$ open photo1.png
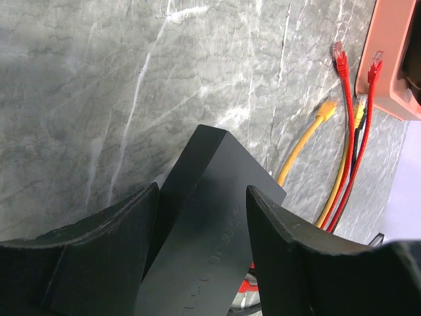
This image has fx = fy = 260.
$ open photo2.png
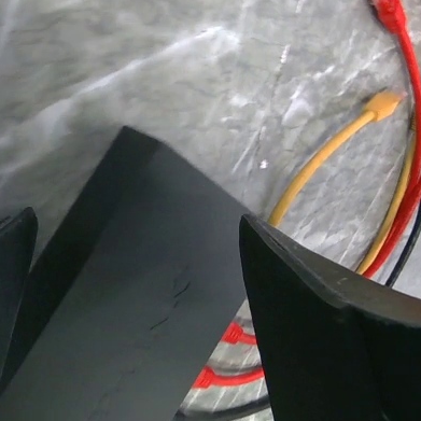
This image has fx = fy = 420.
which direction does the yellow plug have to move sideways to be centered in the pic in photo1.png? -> Left.
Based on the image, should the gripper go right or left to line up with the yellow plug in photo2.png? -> Right.
